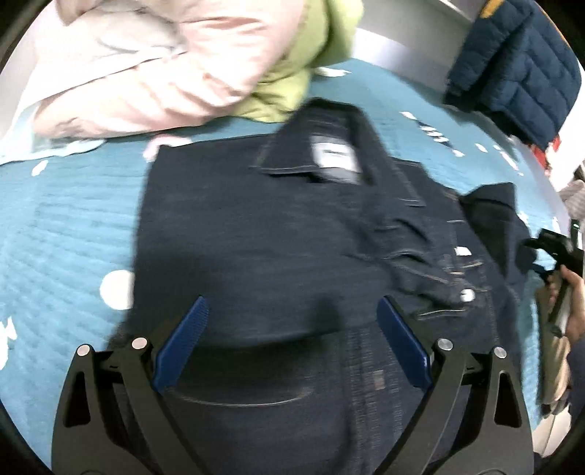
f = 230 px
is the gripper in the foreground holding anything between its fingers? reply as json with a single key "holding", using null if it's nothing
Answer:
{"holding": null}
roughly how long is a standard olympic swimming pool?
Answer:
an olympic swimming pool is 50 metres long.
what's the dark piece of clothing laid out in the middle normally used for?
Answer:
wearing over the upper body
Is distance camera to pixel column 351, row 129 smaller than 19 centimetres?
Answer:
Nope
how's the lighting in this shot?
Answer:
it's bright enough to see everything clearly, with soft, fairly even light.
